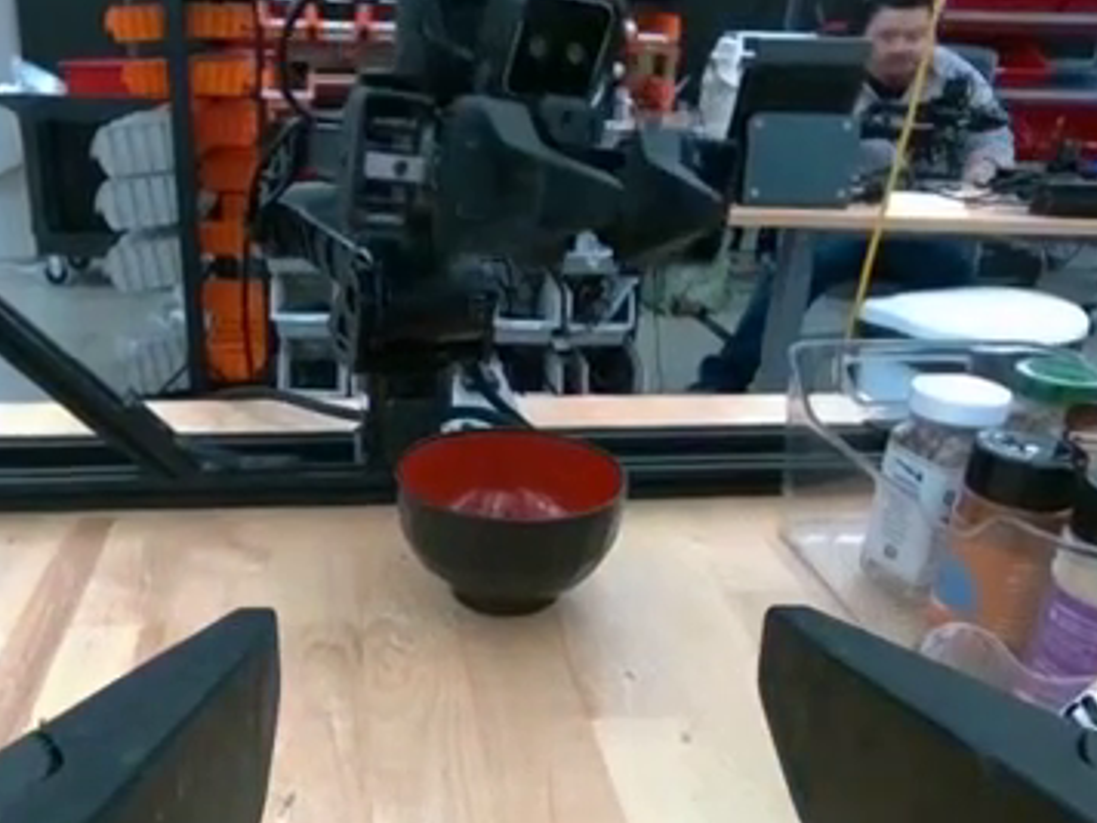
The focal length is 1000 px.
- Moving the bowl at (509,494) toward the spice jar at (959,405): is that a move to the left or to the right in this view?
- right
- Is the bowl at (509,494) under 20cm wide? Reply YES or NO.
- YES
